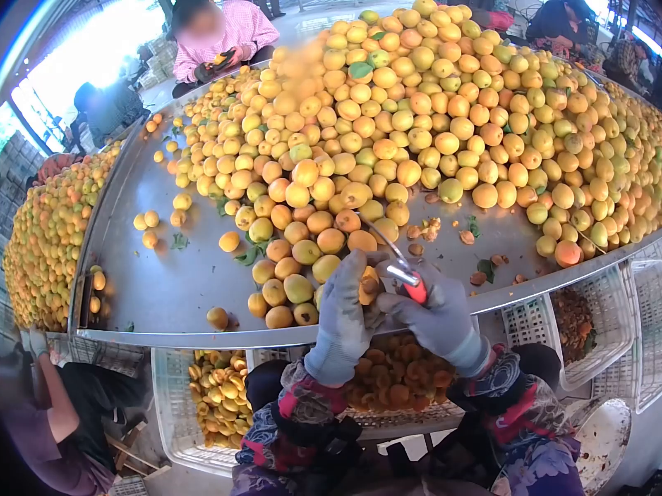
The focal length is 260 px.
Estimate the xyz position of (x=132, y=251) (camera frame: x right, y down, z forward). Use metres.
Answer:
(-0.581, 0.009, 0.576)

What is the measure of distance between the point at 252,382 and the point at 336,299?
21.7cm

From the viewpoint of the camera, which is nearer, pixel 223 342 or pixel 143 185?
pixel 223 342

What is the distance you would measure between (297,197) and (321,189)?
0.143 feet

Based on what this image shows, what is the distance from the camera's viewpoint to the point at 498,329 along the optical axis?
26.05 inches

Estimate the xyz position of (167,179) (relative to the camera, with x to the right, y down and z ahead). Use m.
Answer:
(-0.531, -0.220, 0.677)

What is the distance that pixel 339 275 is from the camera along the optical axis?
265 mm

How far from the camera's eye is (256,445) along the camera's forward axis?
0.232 m

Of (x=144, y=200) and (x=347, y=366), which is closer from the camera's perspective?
(x=347, y=366)

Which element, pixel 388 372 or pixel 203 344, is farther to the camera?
pixel 388 372

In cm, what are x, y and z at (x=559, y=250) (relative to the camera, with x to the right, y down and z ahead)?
(39.7, 0.4, 31.1)

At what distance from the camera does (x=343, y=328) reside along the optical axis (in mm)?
243

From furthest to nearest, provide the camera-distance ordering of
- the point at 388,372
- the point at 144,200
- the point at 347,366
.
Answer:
1. the point at 144,200
2. the point at 388,372
3. the point at 347,366

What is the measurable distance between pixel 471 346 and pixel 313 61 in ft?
1.937

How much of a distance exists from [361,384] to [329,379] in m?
0.425

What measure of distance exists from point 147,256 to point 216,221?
0.814ft

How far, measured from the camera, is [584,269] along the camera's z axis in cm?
27.5

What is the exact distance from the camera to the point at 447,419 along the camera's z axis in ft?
1.304

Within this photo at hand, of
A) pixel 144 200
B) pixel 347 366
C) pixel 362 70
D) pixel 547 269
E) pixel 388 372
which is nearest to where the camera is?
pixel 347 366

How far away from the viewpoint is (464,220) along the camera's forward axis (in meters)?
0.418

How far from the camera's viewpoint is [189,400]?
2.064ft

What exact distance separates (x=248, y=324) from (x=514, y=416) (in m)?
0.435

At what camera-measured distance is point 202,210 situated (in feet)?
1.845
